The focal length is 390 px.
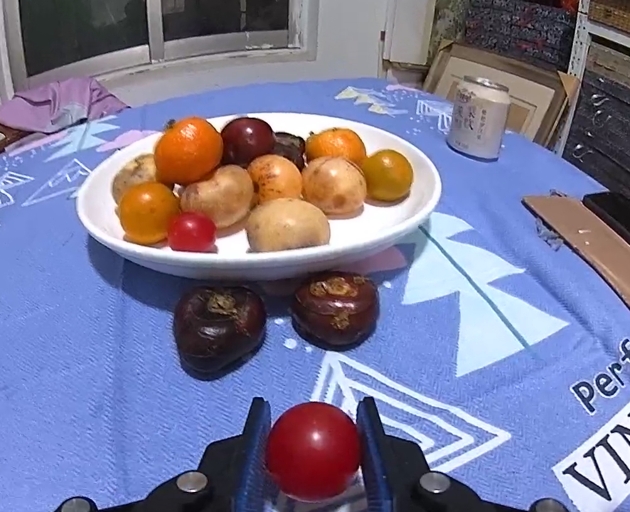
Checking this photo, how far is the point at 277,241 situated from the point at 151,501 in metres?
0.14

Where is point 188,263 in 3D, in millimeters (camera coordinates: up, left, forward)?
(-2, 57, 169)

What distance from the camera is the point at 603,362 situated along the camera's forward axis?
0.554ft

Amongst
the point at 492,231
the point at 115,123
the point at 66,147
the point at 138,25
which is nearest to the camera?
the point at 492,231

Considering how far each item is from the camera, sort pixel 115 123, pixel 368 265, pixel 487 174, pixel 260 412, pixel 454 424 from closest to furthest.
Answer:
pixel 260 412
pixel 454 424
pixel 368 265
pixel 487 174
pixel 115 123

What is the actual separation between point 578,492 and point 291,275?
16.9 cm

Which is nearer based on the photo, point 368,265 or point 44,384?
point 44,384

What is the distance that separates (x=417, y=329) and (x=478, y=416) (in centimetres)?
5.6

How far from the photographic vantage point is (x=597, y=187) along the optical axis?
14.90 inches

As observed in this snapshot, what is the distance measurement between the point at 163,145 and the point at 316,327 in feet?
0.48

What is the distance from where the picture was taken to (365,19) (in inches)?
52.74

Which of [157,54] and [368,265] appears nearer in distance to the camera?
[368,265]

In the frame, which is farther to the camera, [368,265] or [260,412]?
[368,265]

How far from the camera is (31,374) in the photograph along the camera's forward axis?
152mm

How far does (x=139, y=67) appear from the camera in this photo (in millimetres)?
1181

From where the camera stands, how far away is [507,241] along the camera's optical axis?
261mm

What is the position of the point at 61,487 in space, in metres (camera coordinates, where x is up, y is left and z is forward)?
(-0.088, 0.103, 0.109)

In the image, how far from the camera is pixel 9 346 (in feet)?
0.54

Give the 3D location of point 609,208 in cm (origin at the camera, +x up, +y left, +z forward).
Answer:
(6.4, -30.8, 32.0)

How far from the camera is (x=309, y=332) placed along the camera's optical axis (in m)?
0.18

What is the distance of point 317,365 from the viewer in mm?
170

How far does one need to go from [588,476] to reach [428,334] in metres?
0.11

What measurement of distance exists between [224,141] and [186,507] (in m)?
0.23
